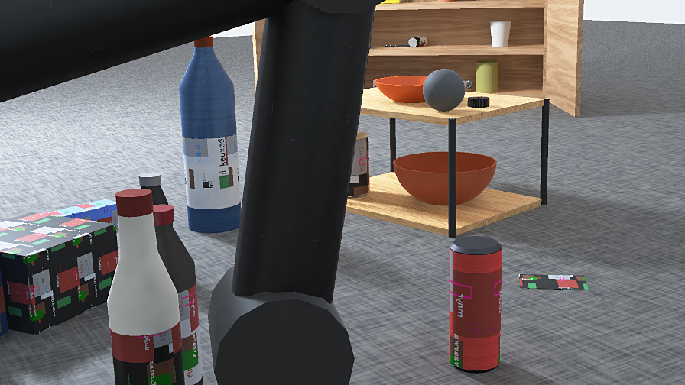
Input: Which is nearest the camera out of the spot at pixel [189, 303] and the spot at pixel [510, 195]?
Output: the spot at pixel [189, 303]
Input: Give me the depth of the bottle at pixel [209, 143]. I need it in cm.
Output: 142.4 centimeters
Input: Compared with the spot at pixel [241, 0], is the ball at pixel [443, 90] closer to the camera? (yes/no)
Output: no
